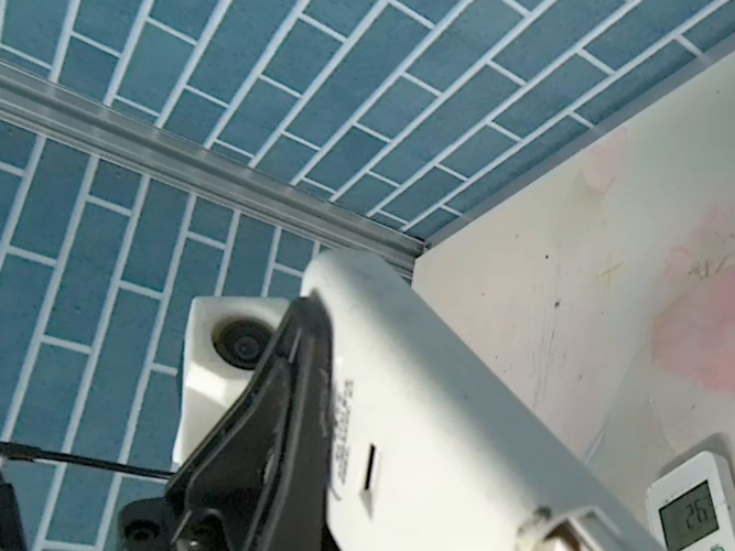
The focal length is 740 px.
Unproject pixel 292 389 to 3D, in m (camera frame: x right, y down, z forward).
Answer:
(-0.014, 0.024, 0.176)

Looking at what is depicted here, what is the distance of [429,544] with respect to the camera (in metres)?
0.128

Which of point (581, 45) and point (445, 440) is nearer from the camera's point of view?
point (445, 440)

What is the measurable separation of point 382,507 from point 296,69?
1.862 ft

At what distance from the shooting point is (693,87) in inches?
19.28

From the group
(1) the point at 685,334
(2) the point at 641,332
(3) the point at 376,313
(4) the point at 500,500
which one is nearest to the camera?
(4) the point at 500,500

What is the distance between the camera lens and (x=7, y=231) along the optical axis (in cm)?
76.4

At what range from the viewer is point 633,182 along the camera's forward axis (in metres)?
0.521

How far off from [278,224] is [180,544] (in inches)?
26.36

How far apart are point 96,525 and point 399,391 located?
0.643m

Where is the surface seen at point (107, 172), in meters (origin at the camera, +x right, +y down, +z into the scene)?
(-0.219, -0.082, 0.813)

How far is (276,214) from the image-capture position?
0.849m

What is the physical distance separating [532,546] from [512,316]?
529 mm

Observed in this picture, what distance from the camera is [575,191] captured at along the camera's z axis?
23.20 inches

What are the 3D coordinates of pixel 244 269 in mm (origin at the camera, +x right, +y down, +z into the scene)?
(-111, -1, 837)

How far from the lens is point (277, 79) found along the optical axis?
69.6 centimetres

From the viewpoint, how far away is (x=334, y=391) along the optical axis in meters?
0.168

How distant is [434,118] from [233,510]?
1.722 feet

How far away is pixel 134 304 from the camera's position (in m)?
0.786

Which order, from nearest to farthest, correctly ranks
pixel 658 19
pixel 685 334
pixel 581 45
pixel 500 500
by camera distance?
1. pixel 500 500
2. pixel 685 334
3. pixel 658 19
4. pixel 581 45

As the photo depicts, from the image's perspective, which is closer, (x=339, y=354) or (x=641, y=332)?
(x=339, y=354)

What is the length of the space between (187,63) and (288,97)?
3.02 inches
